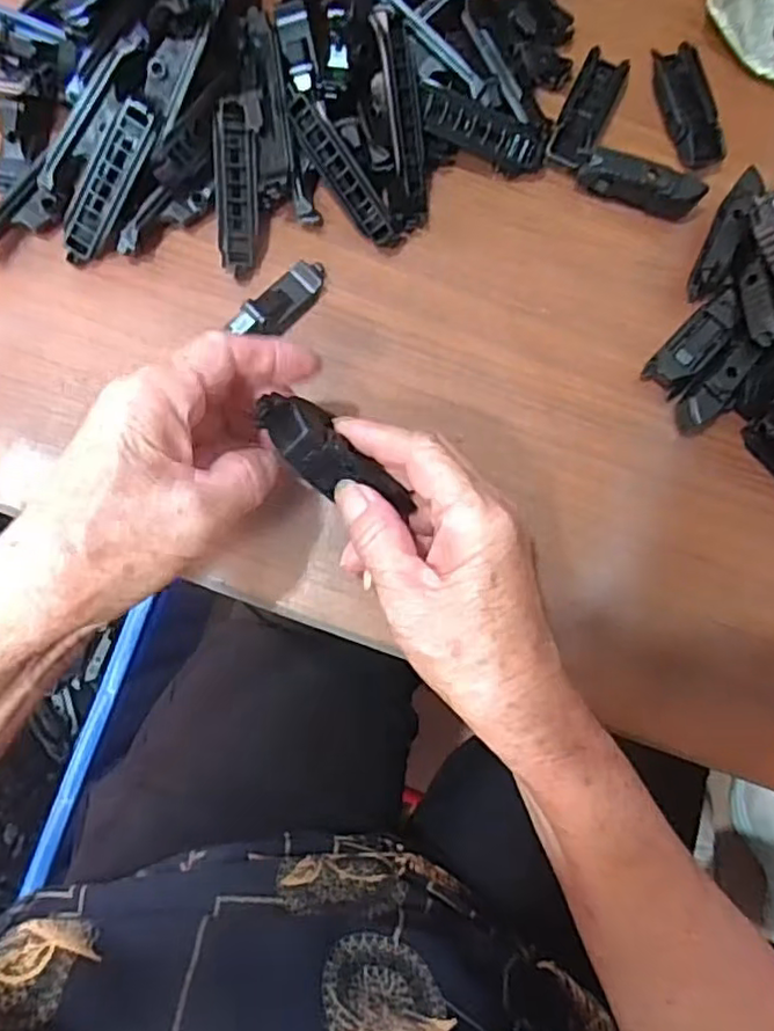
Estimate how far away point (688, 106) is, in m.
0.36
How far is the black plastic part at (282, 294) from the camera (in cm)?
34.0
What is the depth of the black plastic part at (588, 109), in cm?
35.8
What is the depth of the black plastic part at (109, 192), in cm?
32.9
